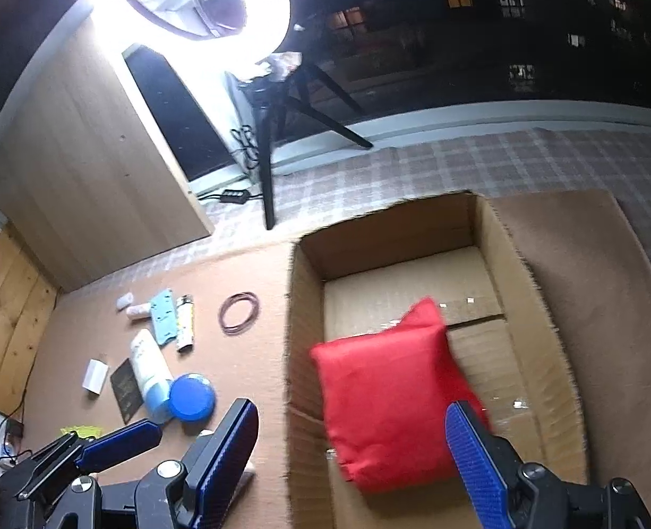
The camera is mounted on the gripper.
Q: If I'm looking through this camera, how far away is the spot at pixel [208, 258] (millimeters)? Leave out the unit.
A: 439
Q: how about the spot at pixel [212, 316], is it farther than 800mm from the camera
Reply YES or NO.
A: NO
Q: The spot at pixel [259, 219] closer than 320mm to the lens? Reply YES or NO.
A: NO
Q: What's the z-distance of the spot at pixel [349, 58] from the camera (millimeters)? Leave out the unit.
A: 410
